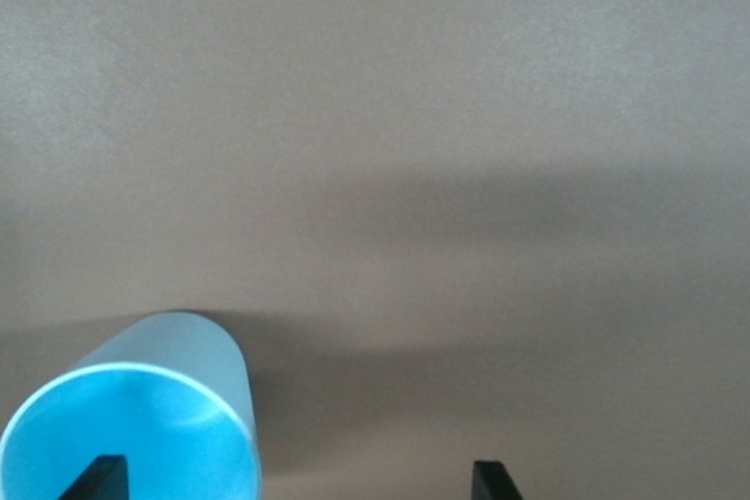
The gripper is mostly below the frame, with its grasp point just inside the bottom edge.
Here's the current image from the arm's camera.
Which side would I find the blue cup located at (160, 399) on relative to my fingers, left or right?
left

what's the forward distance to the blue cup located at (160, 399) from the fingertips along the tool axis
3.4 in

